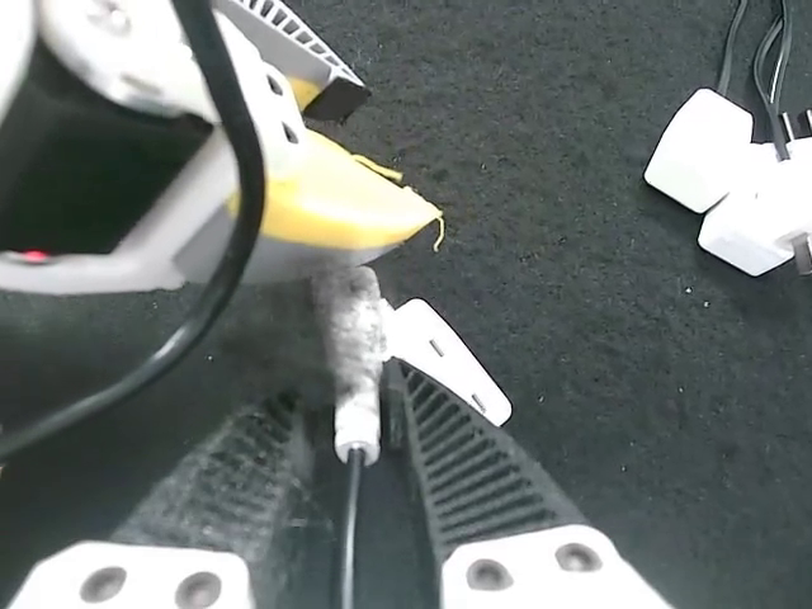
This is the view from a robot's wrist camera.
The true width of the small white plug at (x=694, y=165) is 36mm.
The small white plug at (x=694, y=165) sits 230mm from the camera.
